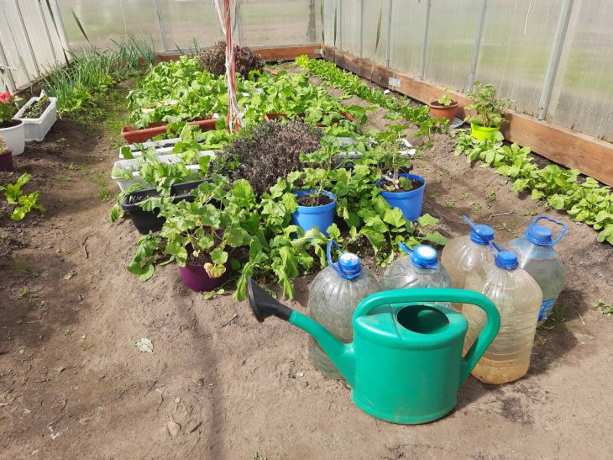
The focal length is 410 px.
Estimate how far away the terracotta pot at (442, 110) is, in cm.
481.2
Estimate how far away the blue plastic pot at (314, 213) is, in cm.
255.7
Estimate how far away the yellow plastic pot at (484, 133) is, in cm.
423.8
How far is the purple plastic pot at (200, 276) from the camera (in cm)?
236.5
